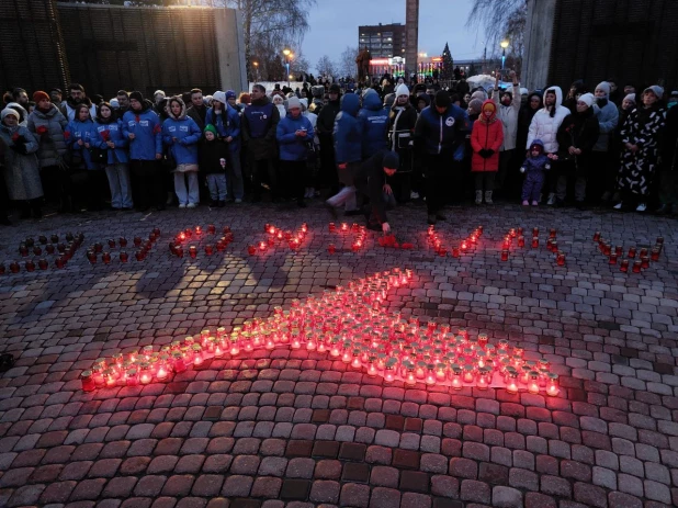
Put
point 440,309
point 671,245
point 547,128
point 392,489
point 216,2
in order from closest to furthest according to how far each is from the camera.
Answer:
1. point 392,489
2. point 440,309
3. point 671,245
4. point 547,128
5. point 216,2

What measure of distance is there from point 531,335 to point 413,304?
1.31m

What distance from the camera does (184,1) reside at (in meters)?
26.3

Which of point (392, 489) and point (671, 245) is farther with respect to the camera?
point (671, 245)

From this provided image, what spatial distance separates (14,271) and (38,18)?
9.74 meters

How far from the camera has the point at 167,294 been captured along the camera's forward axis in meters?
6.30

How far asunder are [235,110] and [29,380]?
7074 mm

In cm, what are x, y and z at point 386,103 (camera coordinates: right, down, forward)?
(104, -328, 1113)

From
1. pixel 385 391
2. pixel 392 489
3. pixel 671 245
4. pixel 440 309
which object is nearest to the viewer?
pixel 392 489

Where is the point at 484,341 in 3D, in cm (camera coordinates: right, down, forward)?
(138, 83, 484)

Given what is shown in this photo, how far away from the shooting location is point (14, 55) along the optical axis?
13.6m

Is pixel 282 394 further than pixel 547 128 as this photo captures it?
No

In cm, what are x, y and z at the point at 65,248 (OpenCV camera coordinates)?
(-430, -9, 802)

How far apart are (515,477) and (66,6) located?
59.9 ft

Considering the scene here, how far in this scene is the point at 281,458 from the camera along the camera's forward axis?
3.54 metres

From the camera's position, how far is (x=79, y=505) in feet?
10.6

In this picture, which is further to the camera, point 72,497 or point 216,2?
point 216,2

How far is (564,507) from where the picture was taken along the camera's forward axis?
10.2 ft

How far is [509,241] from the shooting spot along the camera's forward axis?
7.81 meters

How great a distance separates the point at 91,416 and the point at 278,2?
38771 mm

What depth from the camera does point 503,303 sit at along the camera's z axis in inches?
229

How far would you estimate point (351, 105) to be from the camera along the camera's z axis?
866 centimetres

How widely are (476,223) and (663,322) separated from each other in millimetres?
3913
